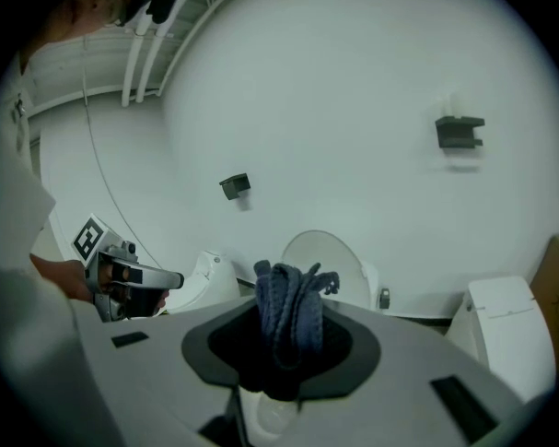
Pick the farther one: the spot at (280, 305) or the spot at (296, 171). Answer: My answer is the spot at (296, 171).
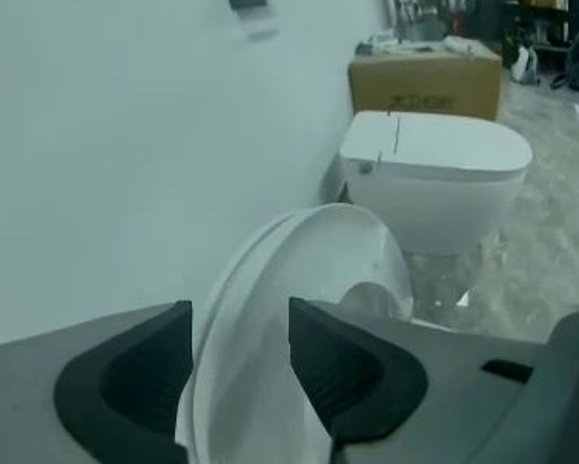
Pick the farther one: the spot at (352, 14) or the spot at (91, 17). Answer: My answer is the spot at (352, 14).
